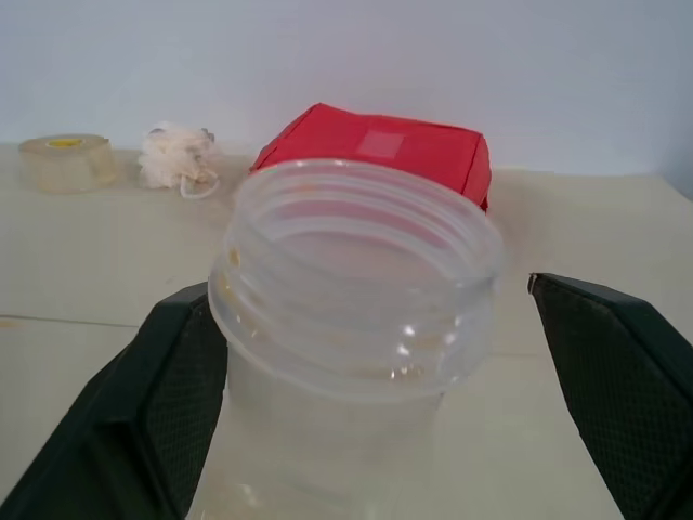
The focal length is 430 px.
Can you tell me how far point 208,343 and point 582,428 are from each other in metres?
0.071

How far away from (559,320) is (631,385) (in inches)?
0.89

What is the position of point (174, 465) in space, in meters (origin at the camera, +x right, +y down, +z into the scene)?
(-0.025, 0.031, 0.064)

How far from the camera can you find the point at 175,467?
0.065 m

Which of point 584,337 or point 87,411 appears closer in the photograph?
point 87,411

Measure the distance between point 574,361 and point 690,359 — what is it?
0.020 metres

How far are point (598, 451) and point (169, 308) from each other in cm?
7.9

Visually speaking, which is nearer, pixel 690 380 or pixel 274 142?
pixel 690 380

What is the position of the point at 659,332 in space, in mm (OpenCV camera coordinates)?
(51, 12, 68)

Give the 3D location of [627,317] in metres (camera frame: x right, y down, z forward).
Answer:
(0.048, 0.010, 0.071)

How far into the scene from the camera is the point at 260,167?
43.6 cm

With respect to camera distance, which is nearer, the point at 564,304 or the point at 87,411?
the point at 87,411

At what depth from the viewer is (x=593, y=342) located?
0.248ft

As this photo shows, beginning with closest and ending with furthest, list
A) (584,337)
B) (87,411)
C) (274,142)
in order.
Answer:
(87,411)
(584,337)
(274,142)

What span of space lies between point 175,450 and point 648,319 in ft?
0.258

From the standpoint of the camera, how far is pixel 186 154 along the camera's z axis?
51.9 centimetres

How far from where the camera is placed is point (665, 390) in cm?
6.1

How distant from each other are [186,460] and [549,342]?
0.075 meters

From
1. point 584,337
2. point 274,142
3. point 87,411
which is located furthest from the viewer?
point 274,142

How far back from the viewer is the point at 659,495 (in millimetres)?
62

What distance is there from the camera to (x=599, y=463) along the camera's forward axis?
73 millimetres

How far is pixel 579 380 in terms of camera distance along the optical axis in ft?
0.257

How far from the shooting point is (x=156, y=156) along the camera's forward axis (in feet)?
1.698
